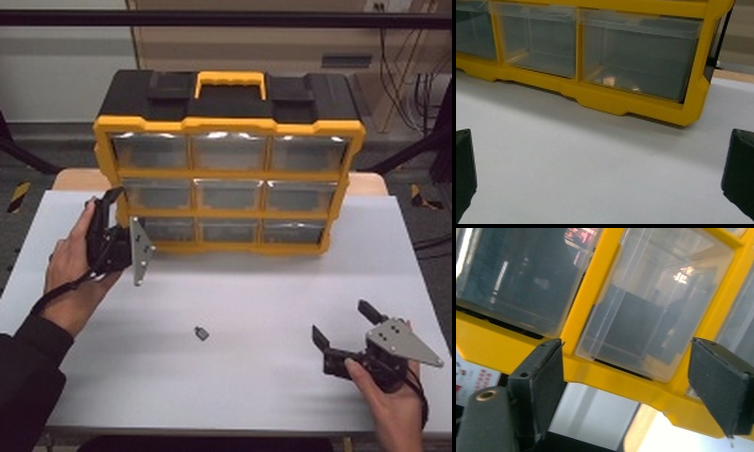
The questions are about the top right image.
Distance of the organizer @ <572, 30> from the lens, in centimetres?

around 29.4 centimetres

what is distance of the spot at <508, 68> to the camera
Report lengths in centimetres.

around 34.3 centimetres

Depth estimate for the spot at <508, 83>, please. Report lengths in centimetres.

around 36.0 centimetres

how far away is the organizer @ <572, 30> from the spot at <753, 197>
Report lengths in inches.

around 9.8 inches

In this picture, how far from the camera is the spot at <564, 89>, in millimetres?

around 316 millimetres

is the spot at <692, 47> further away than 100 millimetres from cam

yes

